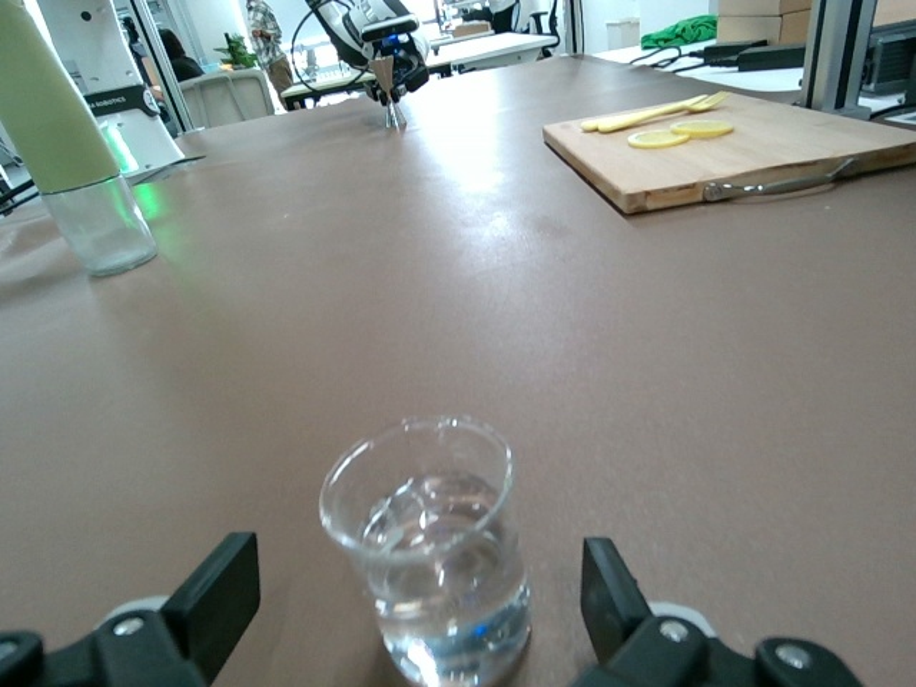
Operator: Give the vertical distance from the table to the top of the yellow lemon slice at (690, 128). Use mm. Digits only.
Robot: 24
